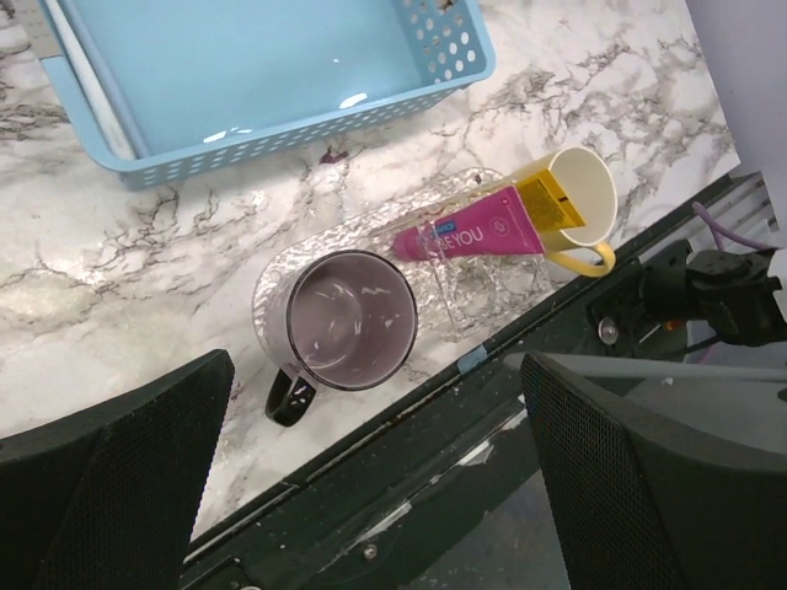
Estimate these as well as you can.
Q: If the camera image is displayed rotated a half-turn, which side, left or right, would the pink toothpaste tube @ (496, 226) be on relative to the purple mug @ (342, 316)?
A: Left.
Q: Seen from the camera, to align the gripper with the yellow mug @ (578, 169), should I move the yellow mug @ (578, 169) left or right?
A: Left.
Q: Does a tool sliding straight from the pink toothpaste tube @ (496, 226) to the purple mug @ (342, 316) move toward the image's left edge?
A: Yes.
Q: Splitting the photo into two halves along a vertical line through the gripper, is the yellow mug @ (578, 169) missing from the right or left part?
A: Left.
